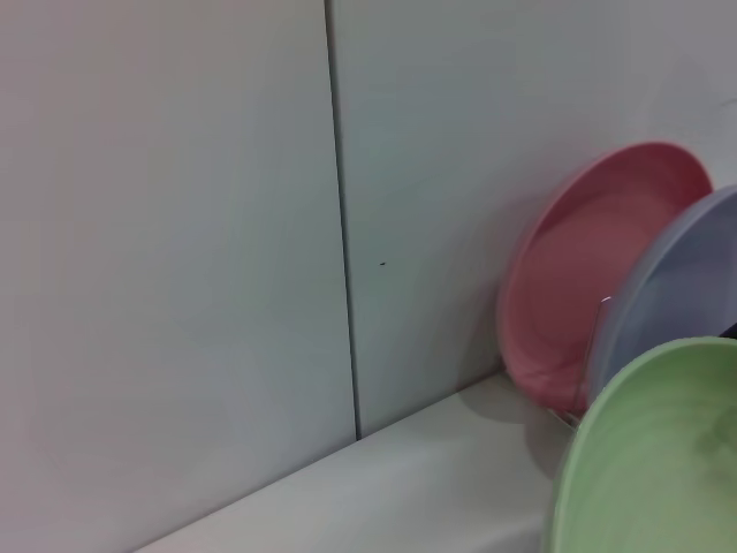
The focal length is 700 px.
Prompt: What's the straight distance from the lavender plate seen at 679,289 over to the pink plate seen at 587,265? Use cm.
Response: 7.2 centimeters

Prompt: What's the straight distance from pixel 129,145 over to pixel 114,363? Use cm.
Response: 11.6 centimeters

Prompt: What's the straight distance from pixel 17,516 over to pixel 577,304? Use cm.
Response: 37.6 centimeters

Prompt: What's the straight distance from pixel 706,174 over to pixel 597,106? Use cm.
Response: 8.6 centimeters

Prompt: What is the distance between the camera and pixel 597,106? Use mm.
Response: 490 millimeters

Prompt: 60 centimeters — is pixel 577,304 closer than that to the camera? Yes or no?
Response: yes

